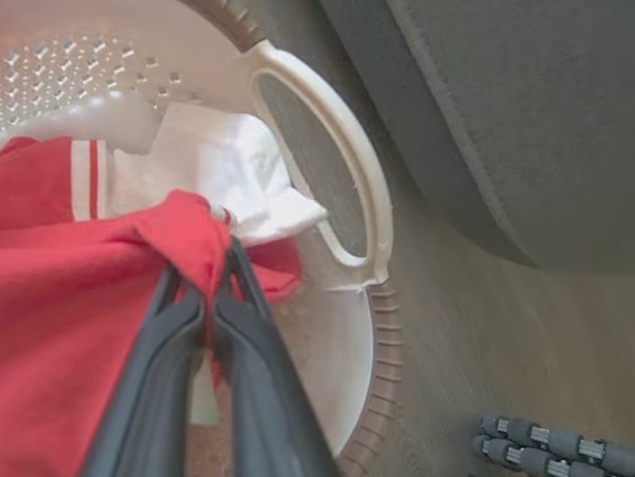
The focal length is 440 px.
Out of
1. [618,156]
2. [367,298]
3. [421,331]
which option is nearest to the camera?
[367,298]

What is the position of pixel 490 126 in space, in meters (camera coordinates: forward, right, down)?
(0.283, 0.101, -0.068)

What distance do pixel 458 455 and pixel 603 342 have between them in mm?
329

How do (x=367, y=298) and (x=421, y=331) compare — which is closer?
(x=367, y=298)

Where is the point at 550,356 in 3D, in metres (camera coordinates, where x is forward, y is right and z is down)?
(0.584, 0.263, 0.134)

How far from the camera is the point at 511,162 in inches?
11.37

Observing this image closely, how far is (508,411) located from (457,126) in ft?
1.157

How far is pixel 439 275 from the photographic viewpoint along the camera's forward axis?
0.468m

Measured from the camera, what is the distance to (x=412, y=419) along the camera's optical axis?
1.422ft

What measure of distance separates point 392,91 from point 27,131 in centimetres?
23.7

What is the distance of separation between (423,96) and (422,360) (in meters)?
0.250

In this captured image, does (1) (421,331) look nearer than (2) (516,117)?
No

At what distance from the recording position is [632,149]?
250 millimetres

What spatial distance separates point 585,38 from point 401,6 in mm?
96

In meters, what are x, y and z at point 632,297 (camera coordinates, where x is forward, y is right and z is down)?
(0.750, 0.454, 0.082)

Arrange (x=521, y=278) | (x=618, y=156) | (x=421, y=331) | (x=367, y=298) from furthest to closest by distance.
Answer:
(x=521, y=278) > (x=421, y=331) > (x=618, y=156) > (x=367, y=298)

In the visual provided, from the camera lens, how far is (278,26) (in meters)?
0.355

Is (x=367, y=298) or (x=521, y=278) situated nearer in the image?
(x=367, y=298)

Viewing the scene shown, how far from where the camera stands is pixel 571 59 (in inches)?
9.46

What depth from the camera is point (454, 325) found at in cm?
47.3

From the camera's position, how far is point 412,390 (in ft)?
1.429

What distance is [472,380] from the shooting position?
0.487 metres

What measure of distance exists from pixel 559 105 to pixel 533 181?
0.048 m
